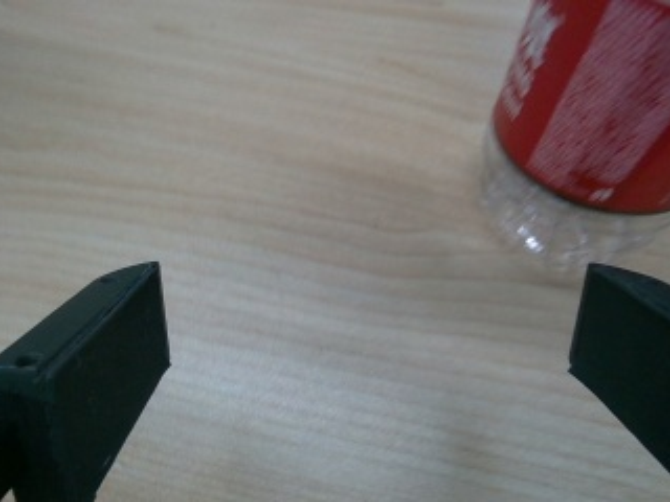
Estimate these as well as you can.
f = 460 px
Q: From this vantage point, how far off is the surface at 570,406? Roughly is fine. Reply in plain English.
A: Close to 5 inches.
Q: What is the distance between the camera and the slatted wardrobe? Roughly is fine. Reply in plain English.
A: I don't see the slatted wardrobe anywhere in the frame.
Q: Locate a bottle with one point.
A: 618,116
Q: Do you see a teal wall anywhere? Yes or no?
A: No
